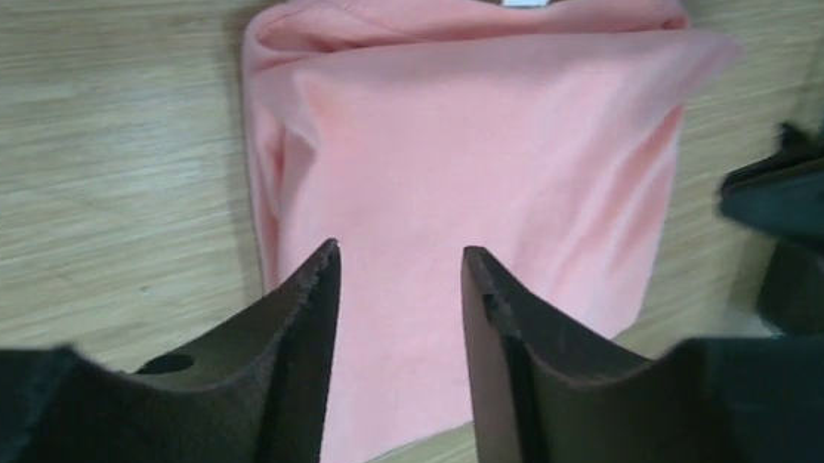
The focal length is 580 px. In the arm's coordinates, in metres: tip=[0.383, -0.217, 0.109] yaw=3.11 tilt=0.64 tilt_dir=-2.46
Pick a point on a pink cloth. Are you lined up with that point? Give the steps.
Pink cloth: pixel (426, 123)
Going straight down, the gripper lands at: (297, 140)
Offset right in the picture ≈ 0.051 m
Offset up in the picture ≈ -0.001 m
Picture right, in the arm's axes = (cos(yaw), sin(yaw)) = (cos(3.11), sin(3.11)) = (-1.000, 0.032)
Picture up, in the arm's axes = (-sin(yaw), cos(yaw)) = (-0.032, -1.000)
Move = offset right × picture right + offset up × picture up = 0.051 × (-1.000, 0.032) + (-0.001) × (-0.032, -1.000) = (-0.051, 0.003) m
Goal = tip + move = (0.383, -0.217) + (-0.051, 0.003) = (0.332, -0.214) m
Distance to move = √((-0.051)² + 0.003²) = 0.051 m
Lined up (within 0.02 m)? 0.051 ≥ 0.02, so no
